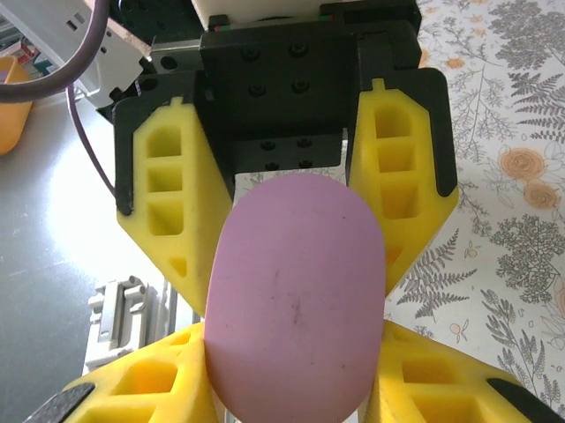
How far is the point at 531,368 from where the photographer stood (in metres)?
0.265

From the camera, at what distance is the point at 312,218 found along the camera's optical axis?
0.080 m

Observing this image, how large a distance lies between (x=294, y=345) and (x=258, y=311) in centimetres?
1.0

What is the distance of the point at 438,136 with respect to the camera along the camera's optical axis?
0.316 feet

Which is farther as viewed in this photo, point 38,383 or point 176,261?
point 38,383

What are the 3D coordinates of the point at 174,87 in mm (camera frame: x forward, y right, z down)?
(107, -35, -39)

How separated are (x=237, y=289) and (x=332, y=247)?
23mm

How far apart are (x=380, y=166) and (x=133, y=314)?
349 millimetres

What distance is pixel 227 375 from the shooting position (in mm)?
72

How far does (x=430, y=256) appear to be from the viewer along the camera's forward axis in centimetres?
33.1

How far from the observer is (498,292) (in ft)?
0.980

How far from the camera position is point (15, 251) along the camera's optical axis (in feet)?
1.616

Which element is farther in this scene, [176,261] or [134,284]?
[134,284]

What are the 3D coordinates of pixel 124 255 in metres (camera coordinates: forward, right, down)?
(0.434, -0.204, 0.056)

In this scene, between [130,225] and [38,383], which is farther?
[38,383]

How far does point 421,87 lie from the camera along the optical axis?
0.328 ft

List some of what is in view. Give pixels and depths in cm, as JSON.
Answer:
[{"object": "oval lilac-purple plastic charging case", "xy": [296, 291], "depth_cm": 7.4}]

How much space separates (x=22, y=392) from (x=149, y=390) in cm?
44.4
